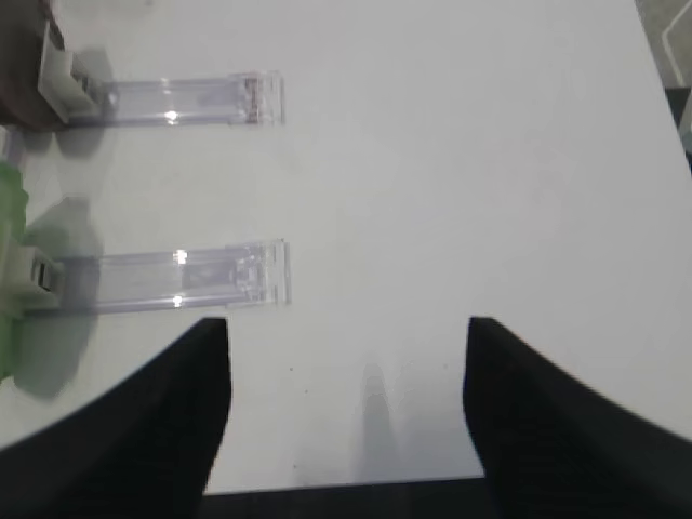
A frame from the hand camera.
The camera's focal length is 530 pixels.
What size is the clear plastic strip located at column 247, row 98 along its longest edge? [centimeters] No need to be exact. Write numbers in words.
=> Twelve centimetres
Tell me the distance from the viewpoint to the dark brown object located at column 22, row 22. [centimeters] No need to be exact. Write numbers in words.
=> Twenty-nine centimetres
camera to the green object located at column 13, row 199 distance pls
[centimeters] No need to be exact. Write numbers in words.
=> Twenty-eight centimetres
